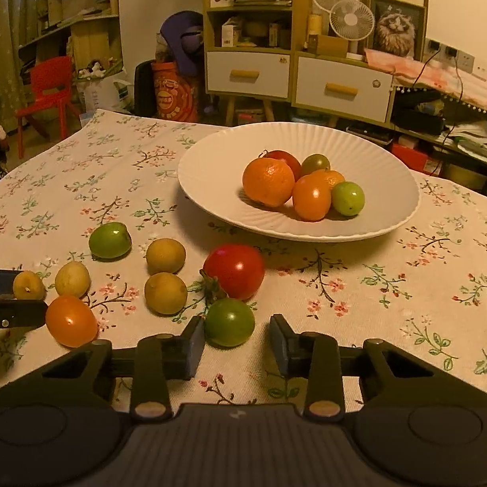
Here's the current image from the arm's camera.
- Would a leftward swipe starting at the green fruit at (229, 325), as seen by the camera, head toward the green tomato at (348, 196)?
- No.
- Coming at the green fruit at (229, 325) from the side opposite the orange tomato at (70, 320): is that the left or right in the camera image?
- Right.
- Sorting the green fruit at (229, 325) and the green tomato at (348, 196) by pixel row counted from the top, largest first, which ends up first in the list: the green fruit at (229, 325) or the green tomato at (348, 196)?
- The green fruit.
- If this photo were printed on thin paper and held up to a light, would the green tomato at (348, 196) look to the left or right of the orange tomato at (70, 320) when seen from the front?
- Right.
